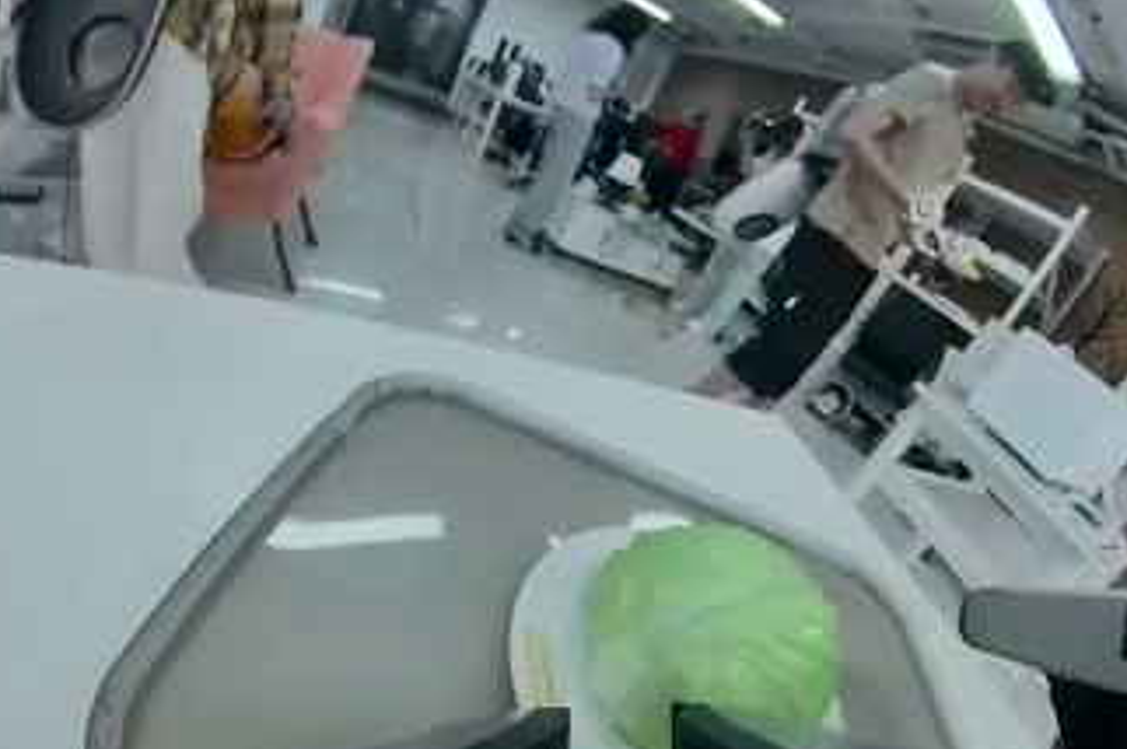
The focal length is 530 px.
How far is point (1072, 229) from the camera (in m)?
2.378
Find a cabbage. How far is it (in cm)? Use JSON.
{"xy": [701, 614], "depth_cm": 16.3}
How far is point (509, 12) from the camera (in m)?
4.679
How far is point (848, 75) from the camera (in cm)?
411.6
